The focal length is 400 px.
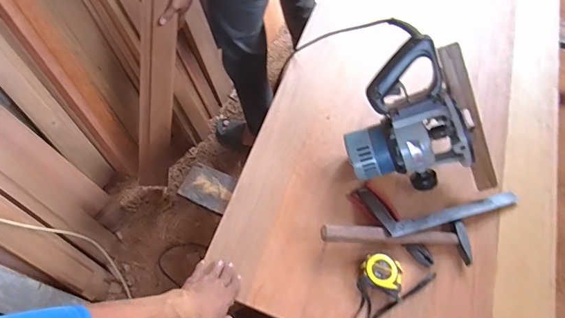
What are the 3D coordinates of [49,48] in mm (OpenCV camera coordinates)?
(-744, -351, 1200)

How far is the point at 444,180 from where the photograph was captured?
2.809ft

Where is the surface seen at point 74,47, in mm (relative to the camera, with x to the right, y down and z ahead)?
(-691, -370, 1253)

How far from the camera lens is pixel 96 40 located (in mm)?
1286

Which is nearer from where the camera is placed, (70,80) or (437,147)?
(437,147)

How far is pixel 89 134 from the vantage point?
1411 millimetres

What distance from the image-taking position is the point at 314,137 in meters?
0.910

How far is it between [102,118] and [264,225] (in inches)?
36.11

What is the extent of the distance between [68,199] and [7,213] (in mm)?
235

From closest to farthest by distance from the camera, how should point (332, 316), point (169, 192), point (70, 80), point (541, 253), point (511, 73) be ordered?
point (332, 316) < point (541, 253) < point (511, 73) < point (70, 80) < point (169, 192)

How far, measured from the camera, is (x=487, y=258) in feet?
2.614

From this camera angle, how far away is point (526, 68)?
1012mm

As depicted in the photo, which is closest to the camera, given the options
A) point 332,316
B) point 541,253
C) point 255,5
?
point 332,316

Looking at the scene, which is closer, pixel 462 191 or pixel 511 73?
pixel 462 191

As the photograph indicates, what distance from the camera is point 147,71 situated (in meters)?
1.173

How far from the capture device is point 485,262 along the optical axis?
791 mm

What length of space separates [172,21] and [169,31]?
1.31 inches

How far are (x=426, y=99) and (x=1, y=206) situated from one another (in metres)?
1.103

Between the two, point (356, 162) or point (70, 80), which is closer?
point (356, 162)

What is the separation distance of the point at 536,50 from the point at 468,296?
2.149 ft

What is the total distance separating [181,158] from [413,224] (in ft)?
3.455

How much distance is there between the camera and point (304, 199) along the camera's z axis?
839mm

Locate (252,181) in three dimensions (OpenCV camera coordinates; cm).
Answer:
(-6.6, 4.7, 84.9)
